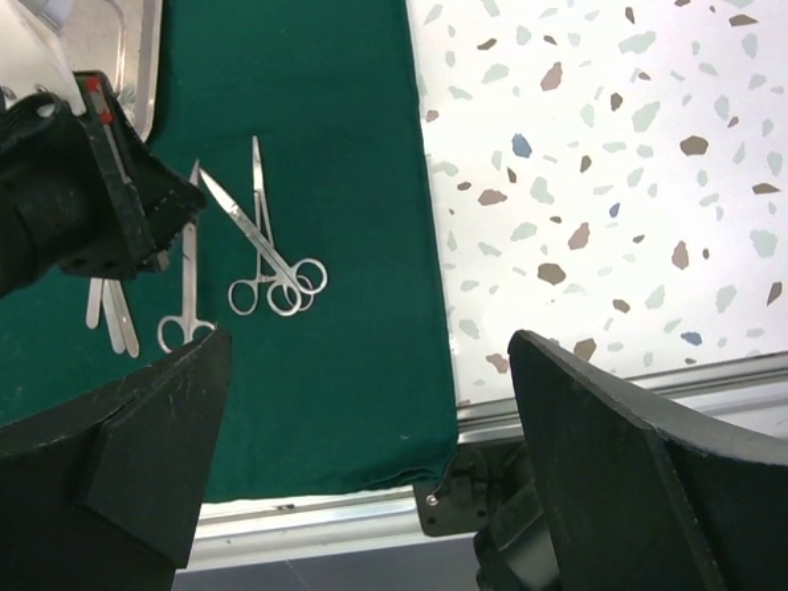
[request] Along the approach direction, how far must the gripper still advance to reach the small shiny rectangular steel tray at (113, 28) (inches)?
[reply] 13.2 inches.
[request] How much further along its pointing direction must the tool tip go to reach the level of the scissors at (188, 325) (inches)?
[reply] 6.4 inches.
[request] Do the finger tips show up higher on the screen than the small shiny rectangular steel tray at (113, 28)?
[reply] No.
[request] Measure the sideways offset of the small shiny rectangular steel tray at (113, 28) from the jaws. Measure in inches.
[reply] Left 8.2 inches.
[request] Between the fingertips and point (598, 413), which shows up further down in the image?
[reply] Point (598, 413).
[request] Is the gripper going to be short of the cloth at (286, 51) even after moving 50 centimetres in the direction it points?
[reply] No.
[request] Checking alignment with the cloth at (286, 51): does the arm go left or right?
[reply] Left.
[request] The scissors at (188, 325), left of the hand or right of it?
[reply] Left.
